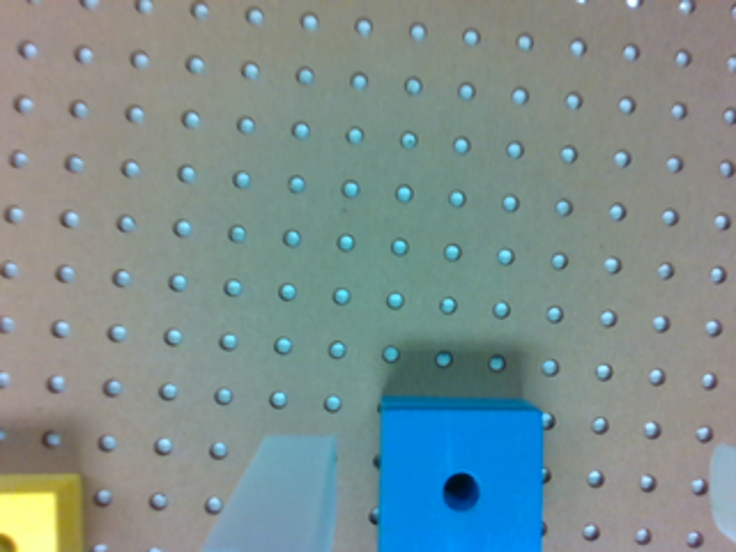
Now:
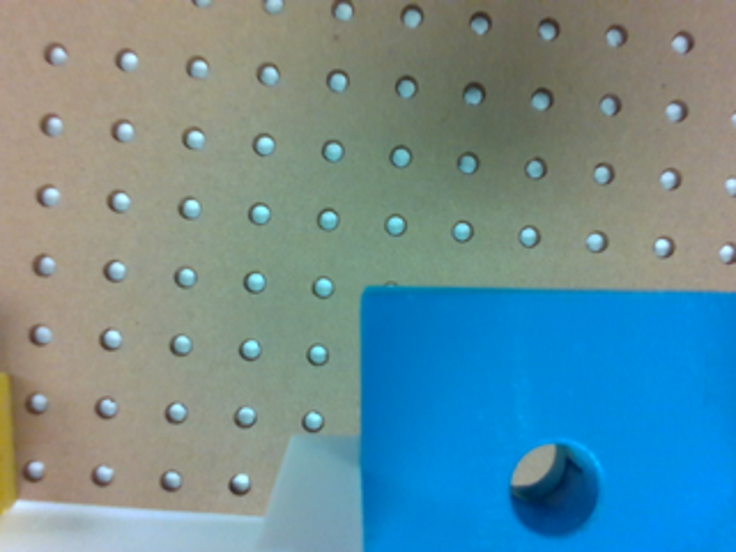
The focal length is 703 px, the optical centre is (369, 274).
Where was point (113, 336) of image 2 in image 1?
[165, 443]
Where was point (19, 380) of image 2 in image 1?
[89, 479]
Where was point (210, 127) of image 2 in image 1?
[244, 278]
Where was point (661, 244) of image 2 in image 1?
[601, 369]
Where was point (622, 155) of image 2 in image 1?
[569, 300]
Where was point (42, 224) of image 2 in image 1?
[110, 355]
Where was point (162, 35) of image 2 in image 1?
[207, 208]
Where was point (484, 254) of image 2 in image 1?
[460, 377]
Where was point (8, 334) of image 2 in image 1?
[81, 443]
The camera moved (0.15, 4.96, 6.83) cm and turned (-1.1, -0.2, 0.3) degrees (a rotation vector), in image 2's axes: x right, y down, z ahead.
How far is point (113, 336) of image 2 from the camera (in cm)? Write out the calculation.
Same point in image 1: (165, 443)
Lens distortion: small
With the camera's turn undone = (165, 443) rotated by (1.1, 0.2, -0.3) degrees = (169, 430)
Parallax in y = 430 - 336 = 94 px
Pixels from centre = 430 - 274 = 156 px
Depth = (focal length · move down - pixels from centre · move ahead) / parallax = (703 · 4.96 - 156 · 6.83) / 94 = (3486.88 - 1065.48) / 94 = 2421.4 / 94 = 25.8 cm
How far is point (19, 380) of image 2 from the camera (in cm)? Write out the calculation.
Same point in image 1: (89, 479)
Lens distortion: small
With the camera's turn undone = (89, 479) rotated by (1.1, 0.2, -0.3) degrees = (94, 466)
Parallax in y = 466 - 380 = 86 px
Pixels from centre = 466 - 274 = 192 px
Depth = (focal length · move down - pixels from centre · move ahead) / parallax = (703 · 4.96 - 192 · 6.83) / 86 = (3486.88 - 1311.36) / 86 = 2175.52 / 86 = 25.3 cm
